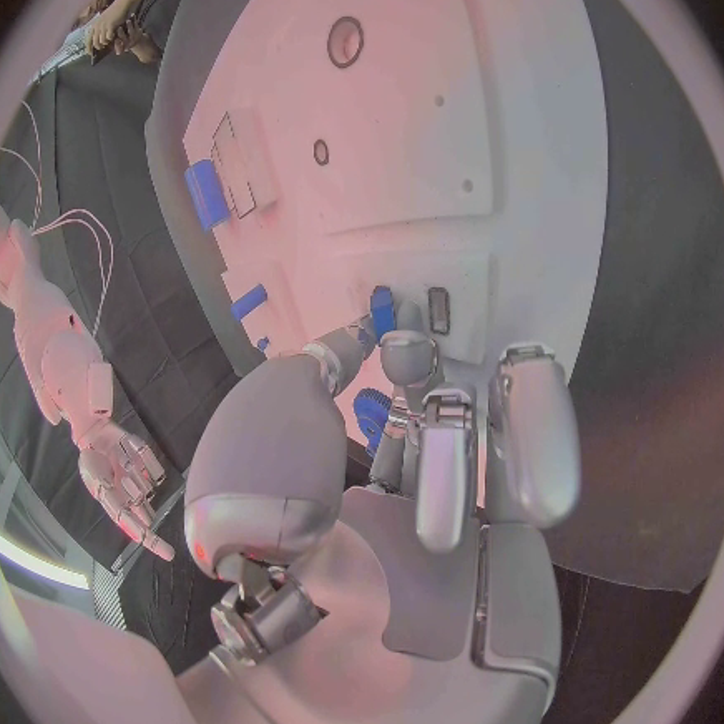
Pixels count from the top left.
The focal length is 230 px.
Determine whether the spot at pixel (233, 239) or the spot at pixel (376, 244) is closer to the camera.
the spot at pixel (376, 244)
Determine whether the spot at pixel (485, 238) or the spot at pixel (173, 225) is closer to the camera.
the spot at pixel (485, 238)
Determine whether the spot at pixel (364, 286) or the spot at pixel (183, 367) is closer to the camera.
the spot at pixel (364, 286)
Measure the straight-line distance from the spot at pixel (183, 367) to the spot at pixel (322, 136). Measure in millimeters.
around 1252 mm
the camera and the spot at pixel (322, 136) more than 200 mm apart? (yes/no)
no
